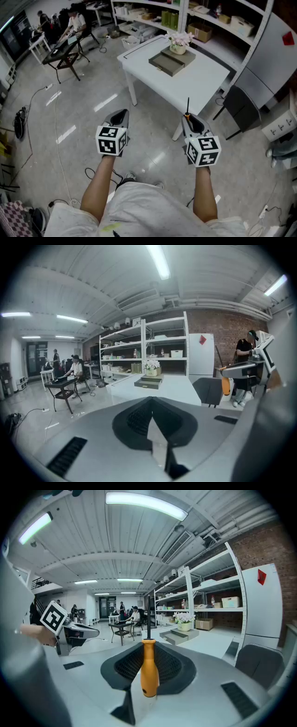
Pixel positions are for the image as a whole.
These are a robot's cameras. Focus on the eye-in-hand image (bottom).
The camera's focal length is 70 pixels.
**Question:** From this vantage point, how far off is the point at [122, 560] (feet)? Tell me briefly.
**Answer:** Roughly 7.2 feet from the viewpoint.

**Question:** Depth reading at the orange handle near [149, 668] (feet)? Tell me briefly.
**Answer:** Looks like 0.3 feet.

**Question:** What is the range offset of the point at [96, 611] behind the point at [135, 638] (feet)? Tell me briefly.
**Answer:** About 9.5 feet further away.

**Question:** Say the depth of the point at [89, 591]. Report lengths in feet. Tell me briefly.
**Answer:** 14.4 feet.

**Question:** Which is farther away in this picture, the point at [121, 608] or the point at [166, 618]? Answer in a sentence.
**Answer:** I think the point at [121, 608].

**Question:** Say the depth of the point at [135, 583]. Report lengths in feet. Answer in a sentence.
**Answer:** I'd say 15.4 feet.

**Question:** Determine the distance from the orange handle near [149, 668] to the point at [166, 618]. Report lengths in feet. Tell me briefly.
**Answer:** 7.9 feet

